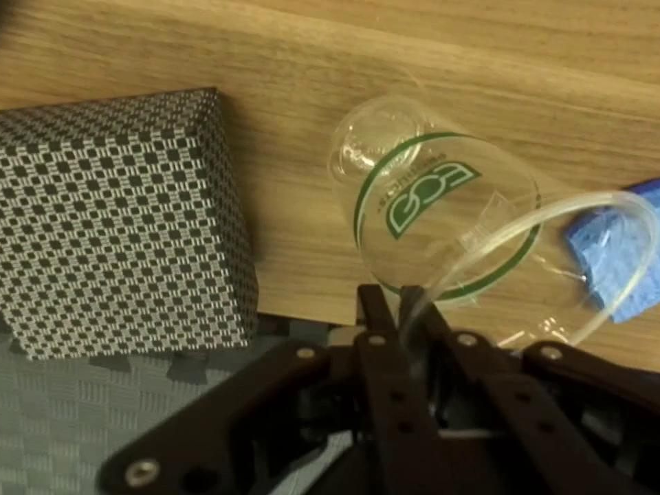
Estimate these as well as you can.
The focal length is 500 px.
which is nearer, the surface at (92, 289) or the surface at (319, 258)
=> the surface at (92, 289)
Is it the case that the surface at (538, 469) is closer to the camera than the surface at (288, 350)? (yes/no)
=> yes
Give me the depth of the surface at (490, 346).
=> 12.8 cm
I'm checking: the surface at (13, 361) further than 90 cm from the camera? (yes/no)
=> no
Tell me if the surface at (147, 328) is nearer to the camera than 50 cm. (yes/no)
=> yes
